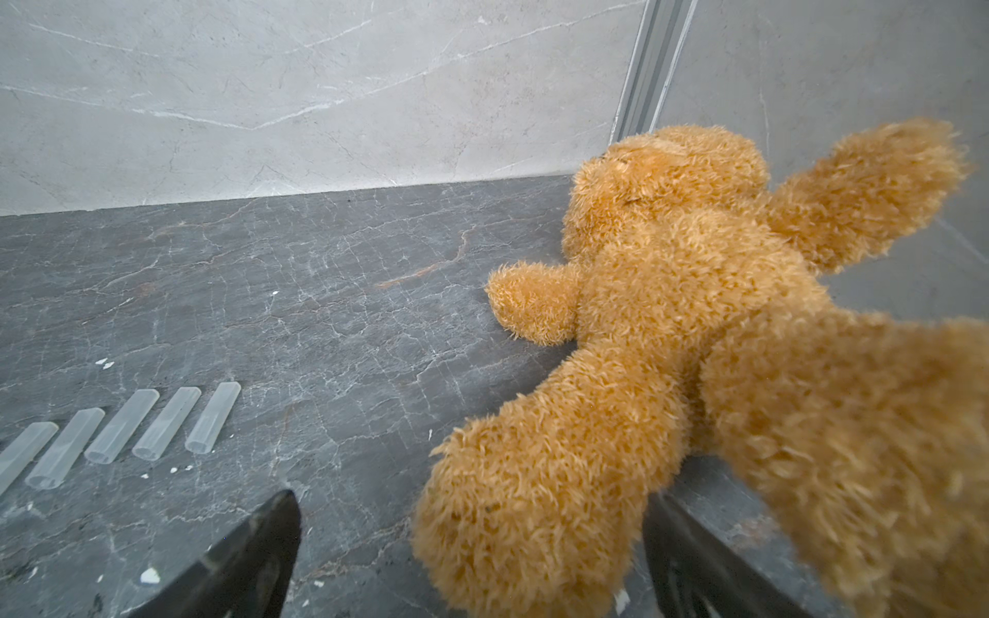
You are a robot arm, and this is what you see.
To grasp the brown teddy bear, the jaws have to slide right.
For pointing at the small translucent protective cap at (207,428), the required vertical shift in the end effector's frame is down.
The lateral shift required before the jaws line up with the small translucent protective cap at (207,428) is 14.7 centimetres left.
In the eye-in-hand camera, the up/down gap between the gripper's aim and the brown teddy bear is 3.3 centimetres up.
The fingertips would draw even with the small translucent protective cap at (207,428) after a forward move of 7.8 centimetres.
